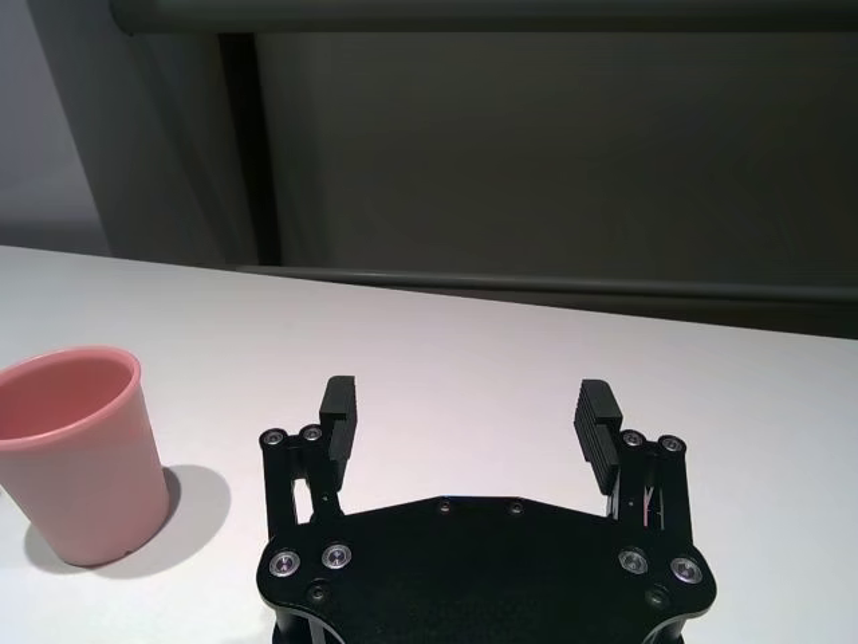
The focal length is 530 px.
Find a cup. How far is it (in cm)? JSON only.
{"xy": [79, 458], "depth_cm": 21.1}
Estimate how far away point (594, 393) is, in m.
0.164
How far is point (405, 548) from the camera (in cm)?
10.7
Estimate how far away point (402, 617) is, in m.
0.094
